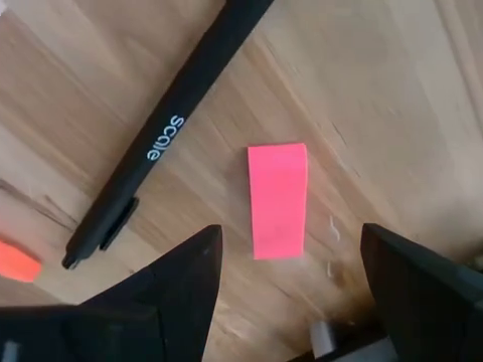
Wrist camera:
Quick check: width of the small pink eraser at column 277, row 161? Answer: 0.8 inches
The small pink eraser at column 277, row 161 to the black pen at column 163, row 125, how far? Answer: 1.6 inches
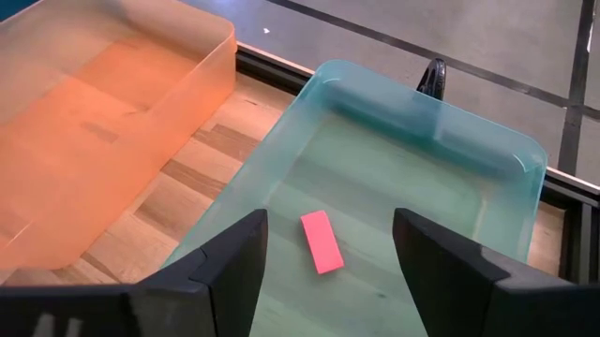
Quick check: width of the pink eraser? Answer: 0.8 inches
The mint-green bin at column 371, row 149 to the pink eraser at column 328, row 258, how far? Answer: 4.6 inches
